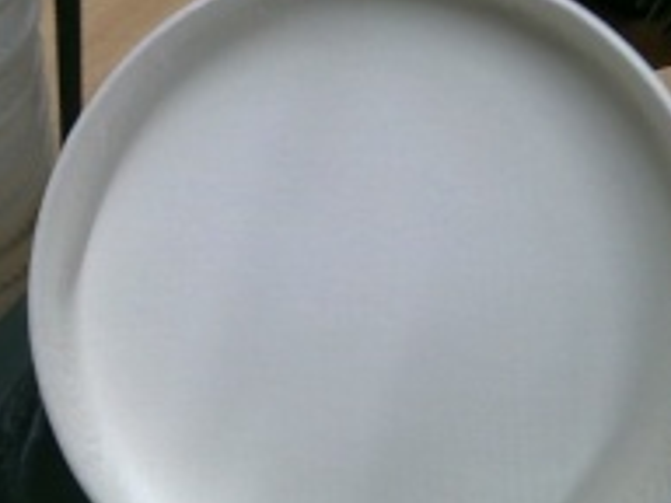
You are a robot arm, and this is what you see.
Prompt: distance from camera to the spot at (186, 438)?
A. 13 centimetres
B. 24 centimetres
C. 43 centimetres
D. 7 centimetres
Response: D

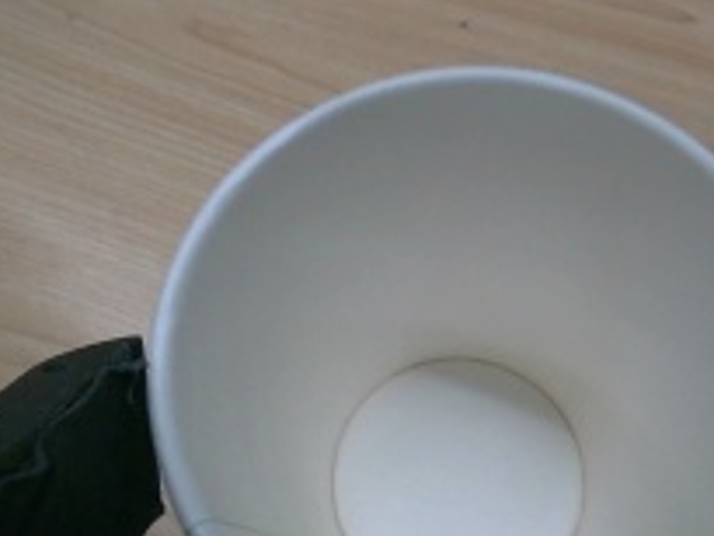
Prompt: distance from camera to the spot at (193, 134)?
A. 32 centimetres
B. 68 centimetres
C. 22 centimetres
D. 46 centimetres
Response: C

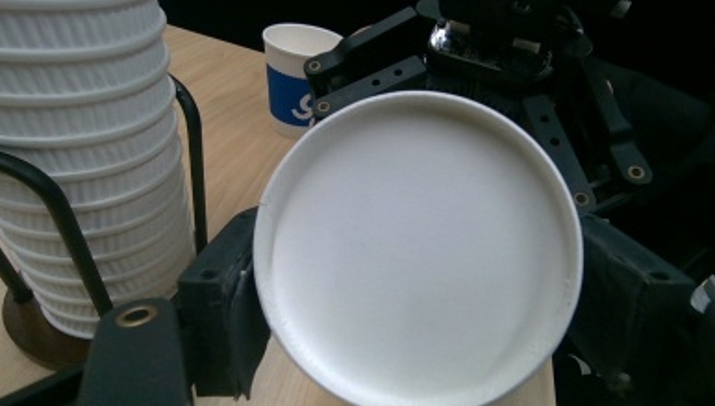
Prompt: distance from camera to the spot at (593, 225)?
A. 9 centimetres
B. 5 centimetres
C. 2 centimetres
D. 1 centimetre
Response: A

